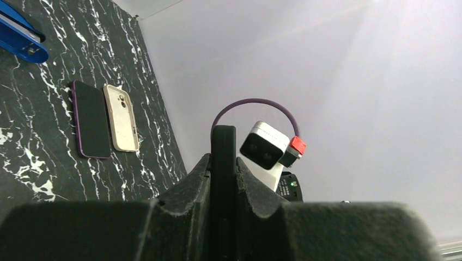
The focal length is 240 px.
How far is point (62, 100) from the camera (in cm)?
39.3
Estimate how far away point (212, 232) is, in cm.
10.2
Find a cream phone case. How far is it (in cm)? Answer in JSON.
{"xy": [124, 132], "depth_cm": 52.4}
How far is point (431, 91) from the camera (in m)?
0.693
